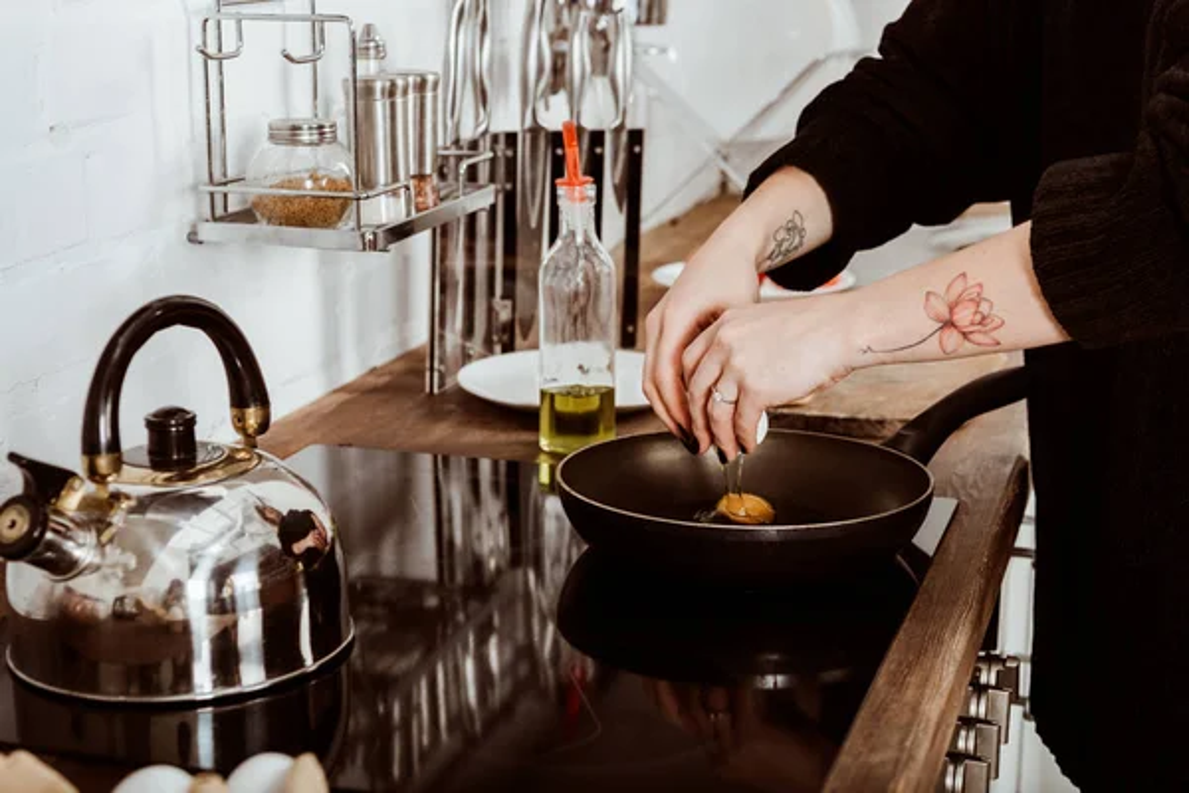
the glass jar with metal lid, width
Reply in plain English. Around 8cm across.
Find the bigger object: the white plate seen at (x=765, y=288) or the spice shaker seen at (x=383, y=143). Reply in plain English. The white plate is bigger in reality.
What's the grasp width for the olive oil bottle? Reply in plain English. The olive oil bottle: about 6cm.
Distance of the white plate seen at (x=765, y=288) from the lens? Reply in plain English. Its depth is about 244cm.
